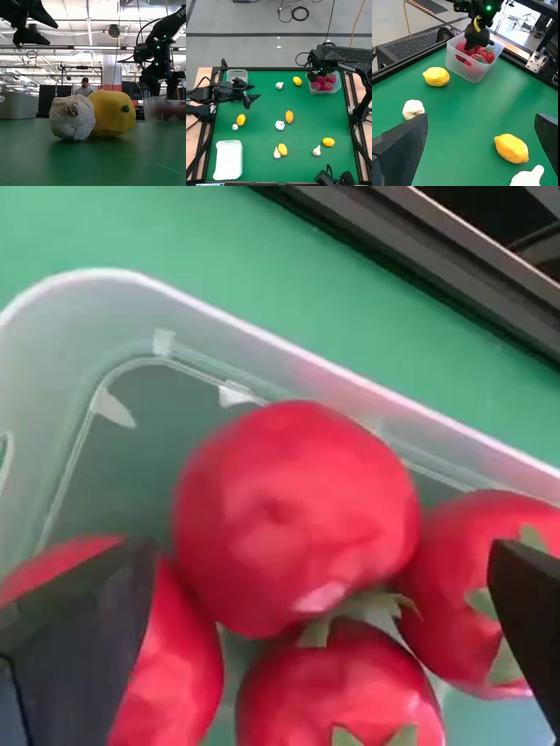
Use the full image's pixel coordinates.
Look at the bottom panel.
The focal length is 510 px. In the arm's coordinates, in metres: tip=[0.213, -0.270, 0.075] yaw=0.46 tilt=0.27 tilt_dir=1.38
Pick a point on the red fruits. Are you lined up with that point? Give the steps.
Red fruits: at (292, 522)
Where the gripper would land: (316, 543)
Error right in the image ≈ -0.005 m
Error up in the image ≈ 0.005 m
Image right, in the arm's axes = (cos(yaw), sin(yaw)) = (cos(0.46), sin(0.46)) = (0.896, 0.444)
Image up, in the arm's axes = (-sin(yaw), cos(yaw)) = (-0.444, 0.896)
Move = error right × image right + error up × image up = -0.005 × (0.896, 0.444) + 0.005 × (-0.444, 0.896) = (-0.007, 0.002) m
Goal = tip + move = (0.213, -0.270) + (-0.007, 0.002) = (0.206, -0.268) m
Distance to move = √((-0.007)² + 0.002²) = 0.007 m
Lined up (within 0.02 m)? 0.007 < 0.02, so yes
